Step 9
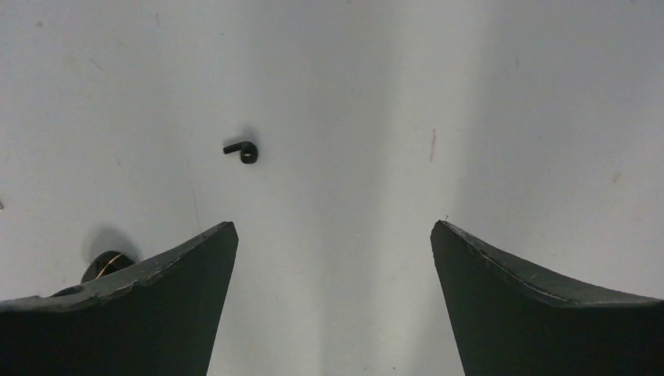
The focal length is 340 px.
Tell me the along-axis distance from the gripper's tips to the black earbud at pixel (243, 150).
That'd be 11.7 cm.
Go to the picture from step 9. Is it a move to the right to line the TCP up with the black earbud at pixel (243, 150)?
No
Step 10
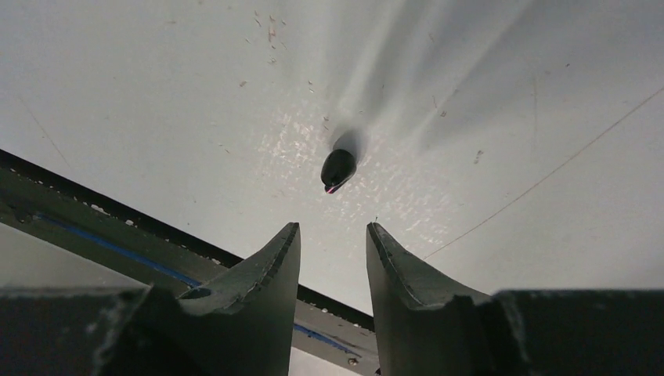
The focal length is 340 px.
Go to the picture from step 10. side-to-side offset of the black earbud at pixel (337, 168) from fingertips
About 0.2 cm to the right.
